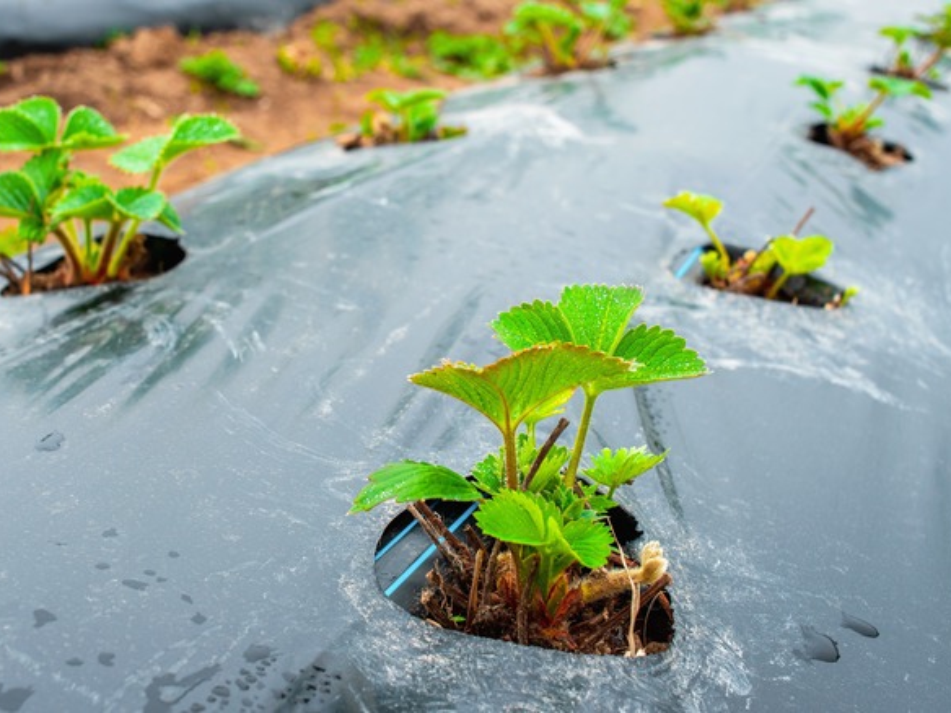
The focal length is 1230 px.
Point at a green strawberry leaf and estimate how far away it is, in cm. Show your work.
Position in the image: (521, 381)
Endpoints: (409, 380), (631, 363)
Size in the image = sqrt((631 - 409)**2 + (380 - 363)**2) = 223 px
Actual size ~ 7.3 cm
Depth = focal length * actual size / size in the image = 1230 * 7.3 / 223 = 40.3 cm
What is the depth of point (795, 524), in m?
0.529
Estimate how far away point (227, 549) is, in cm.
48.6
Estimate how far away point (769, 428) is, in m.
0.594
